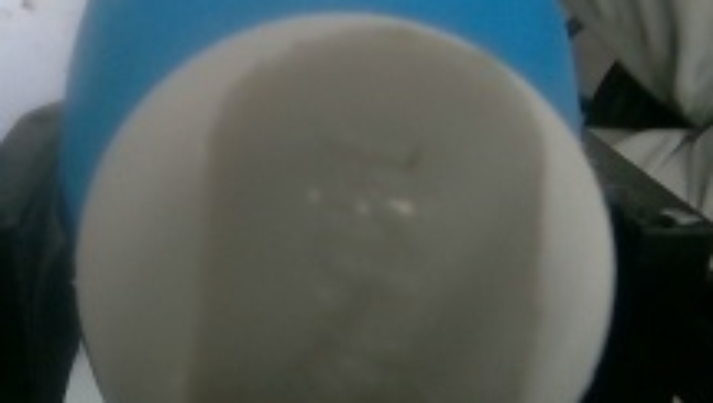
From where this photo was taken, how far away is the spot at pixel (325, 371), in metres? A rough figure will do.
0.07 meters
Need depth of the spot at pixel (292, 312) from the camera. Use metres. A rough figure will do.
0.06 meters
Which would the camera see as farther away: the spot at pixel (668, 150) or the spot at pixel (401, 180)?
the spot at pixel (668, 150)
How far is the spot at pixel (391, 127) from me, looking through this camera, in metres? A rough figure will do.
0.06 meters
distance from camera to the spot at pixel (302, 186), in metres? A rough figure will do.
0.06 meters
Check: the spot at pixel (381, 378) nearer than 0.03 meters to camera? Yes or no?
no
